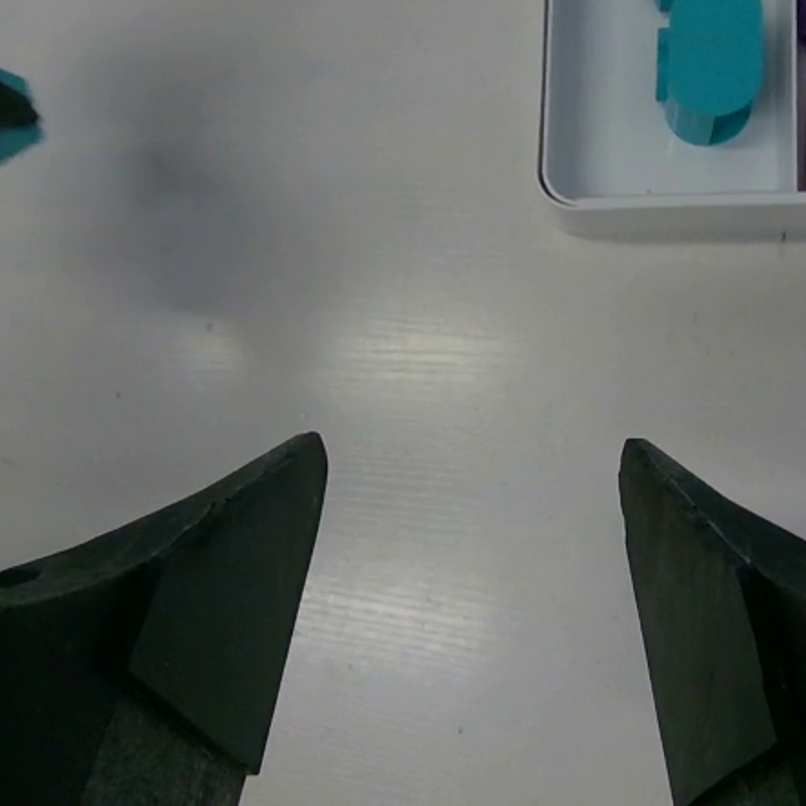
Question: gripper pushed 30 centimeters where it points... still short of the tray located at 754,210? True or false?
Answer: False.

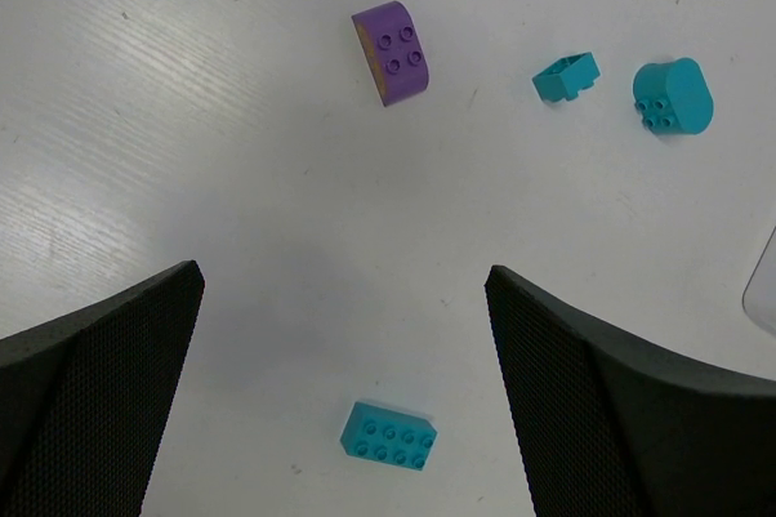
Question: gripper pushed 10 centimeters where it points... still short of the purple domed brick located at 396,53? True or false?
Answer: True.

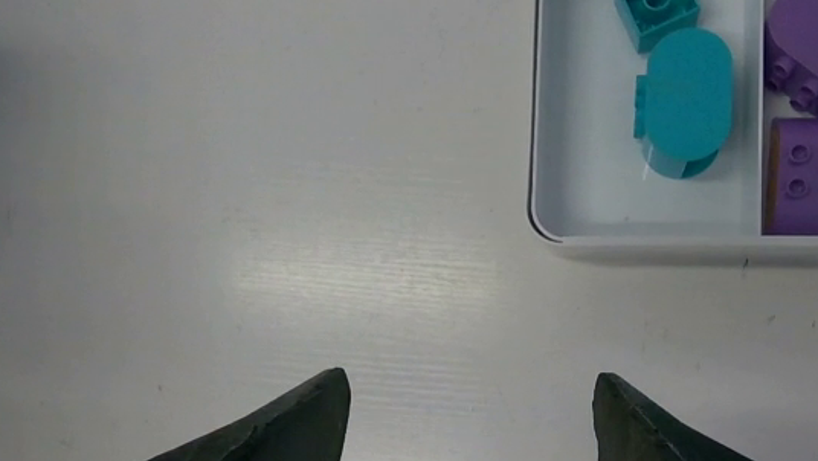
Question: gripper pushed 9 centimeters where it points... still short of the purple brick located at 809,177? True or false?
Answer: True.

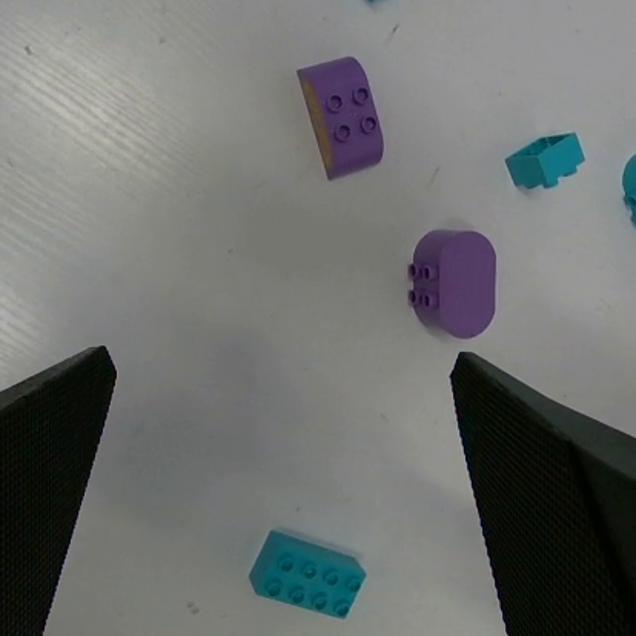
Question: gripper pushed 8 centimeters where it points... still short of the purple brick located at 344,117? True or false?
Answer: True.

